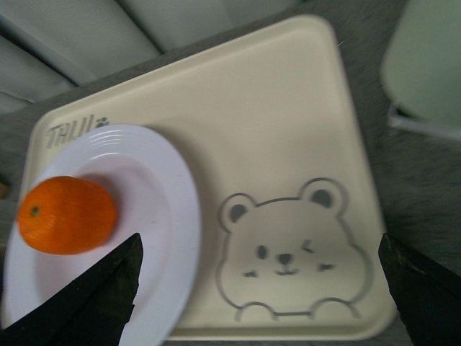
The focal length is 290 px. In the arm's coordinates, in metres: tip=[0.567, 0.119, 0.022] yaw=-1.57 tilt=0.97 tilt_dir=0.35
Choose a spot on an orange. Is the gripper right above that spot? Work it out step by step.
Orange: pixel (68, 214)
Spot straight below the gripper: (318, 264)
Offset right in the picture ~ -0.184 m
Offset up in the picture ~ 0.038 m
Picture right, in the arm's axes = (cos(yaw), sin(yaw)) = (cos(-1.57), sin(-1.57)) = (0.001, -1.000)
Picture up, in the arm's axes = (-sin(yaw), cos(yaw)) = (1.000, 0.001)
Move = offset right * picture right + offset up * picture up = -0.184 * (0.001, -1.000) + 0.038 * (1.000, 0.001) = (0.038, 0.184) m
New position = tip + move = (0.567, 0.119) + (0.038, 0.184) = (0.605, 0.303) m
Distance to move = sqrt(0.038**2 + 0.184**2) = 0.188 m
Lined up (within 0.02 m)? 0.188 >= 0.02, so no
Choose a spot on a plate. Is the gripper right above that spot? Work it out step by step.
Plate: pixel (146, 176)
Spot straight below the gripper: (318, 264)
Offset right in the picture ~ -0.154 m
Offset up in the picture ~ 0.085 m
Picture right, in the arm's axes = (cos(yaw), sin(yaw)) = (cos(-1.57), sin(-1.57)) = (0.001, -1.000)
Picture up, in the arm's axes = (-sin(yaw), cos(yaw)) = (1.000, 0.001)
Move = offset right * picture right + offset up * picture up = -0.154 * (0.001, -1.000) + 0.085 * (1.000, 0.001) = (0.085, 0.154) m
New position = tip + move = (0.567, 0.119) + (0.085, 0.154) = (0.652, 0.273) m
Distance to move = sqrt(0.085**2 + 0.154**2) = 0.176 m
Lined up (within 0.02 m)? 0.176 >= 0.02, so no
